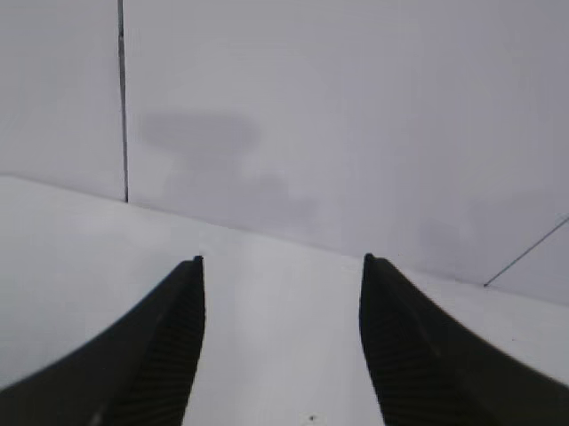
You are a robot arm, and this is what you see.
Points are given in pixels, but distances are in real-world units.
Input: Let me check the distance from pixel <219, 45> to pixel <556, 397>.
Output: 29.0 cm
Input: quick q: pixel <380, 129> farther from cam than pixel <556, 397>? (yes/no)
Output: yes
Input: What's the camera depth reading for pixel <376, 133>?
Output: 34.9 cm
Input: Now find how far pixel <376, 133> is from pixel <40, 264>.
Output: 31.0 cm
